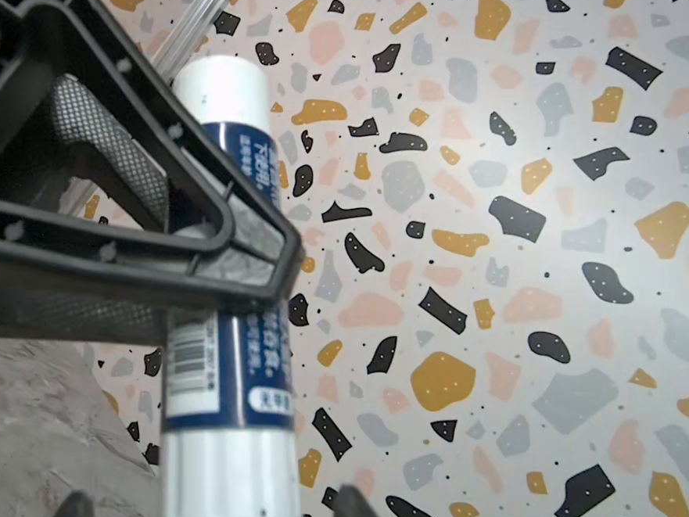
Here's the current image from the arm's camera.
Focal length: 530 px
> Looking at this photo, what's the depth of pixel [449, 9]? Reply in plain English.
72.5 centimetres or so.
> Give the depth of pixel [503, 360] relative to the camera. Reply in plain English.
About 62.5 centimetres from the camera.
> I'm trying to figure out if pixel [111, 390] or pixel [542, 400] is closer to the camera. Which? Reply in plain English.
Pretty sure it's pixel [542, 400].
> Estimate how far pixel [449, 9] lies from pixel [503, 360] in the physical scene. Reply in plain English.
They're about 41.8 centimetres apart.
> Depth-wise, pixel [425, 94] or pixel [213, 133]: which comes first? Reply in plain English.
That would be pixel [213, 133].
